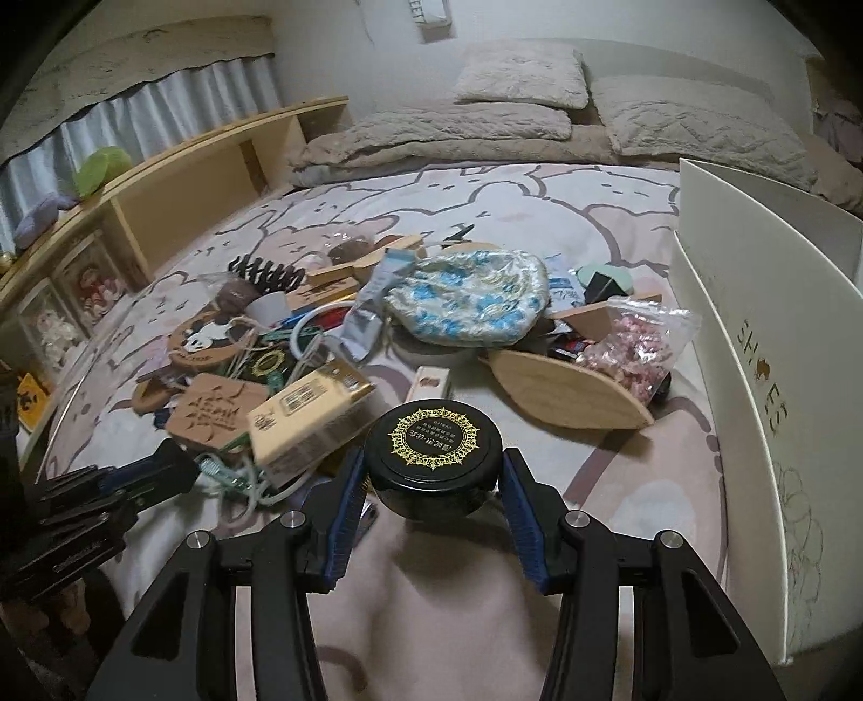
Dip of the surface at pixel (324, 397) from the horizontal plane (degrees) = 5
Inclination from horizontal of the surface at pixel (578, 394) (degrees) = 53
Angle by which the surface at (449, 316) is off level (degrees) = 0
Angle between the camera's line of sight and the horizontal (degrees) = 39
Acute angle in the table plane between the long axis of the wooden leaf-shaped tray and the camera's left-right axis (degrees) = 41
